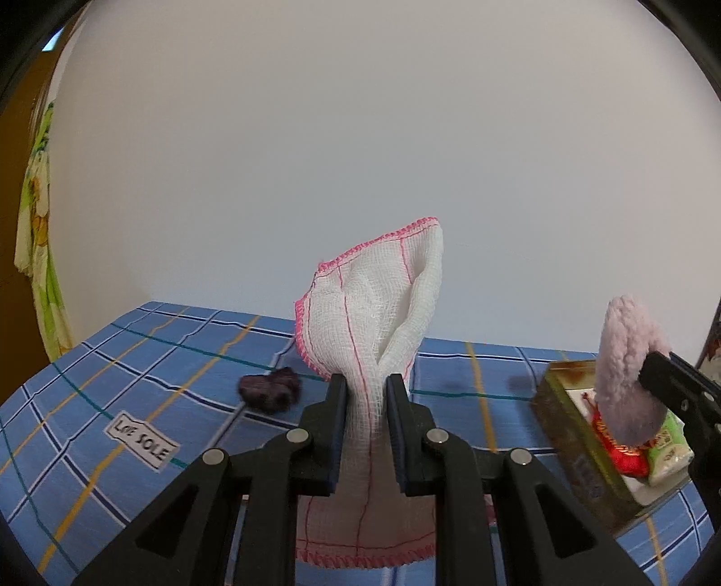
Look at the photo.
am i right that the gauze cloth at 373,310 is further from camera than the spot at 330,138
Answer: no
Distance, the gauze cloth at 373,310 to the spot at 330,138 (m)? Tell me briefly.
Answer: The spot at 330,138 lies at a distance from the gauze cloth at 373,310 of about 0.284m.
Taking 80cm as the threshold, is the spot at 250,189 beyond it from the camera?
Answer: no
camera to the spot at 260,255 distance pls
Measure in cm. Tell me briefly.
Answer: The spot at 260,255 lies at roughly 38.6cm from the camera.
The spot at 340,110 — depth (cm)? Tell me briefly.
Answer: The spot at 340,110 has a depth from the camera of 29.1cm.
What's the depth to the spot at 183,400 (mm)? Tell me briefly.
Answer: The spot at 183,400 is at a depth of 232mm.
